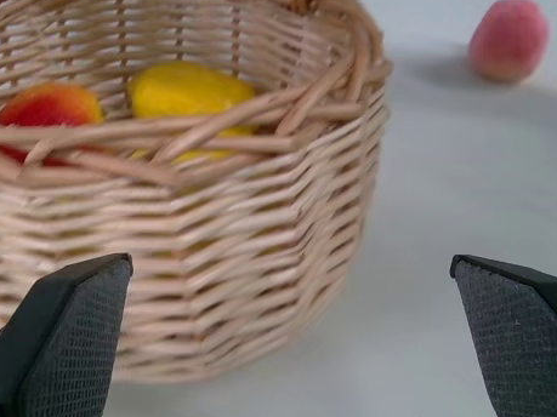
Could you check which is nearer to the camera, the spot at pixel (476, 324) or the spot at pixel (324, 27)?

spot at pixel (476, 324)

Quick one: depth of the pink peach near (507, 38)? Give it in inches. Digits only.

15.6

what depth is the spot at pixel (130, 81) at
Give it in inches. Digits only.

11.2

distance the spot at pixel (130, 81) and the pink peach near (507, 38)
Give it in inches. Digits only.

11.7

Camera distance of the spot at pixel (285, 240)? Give it in inches. Digits only.

6.5

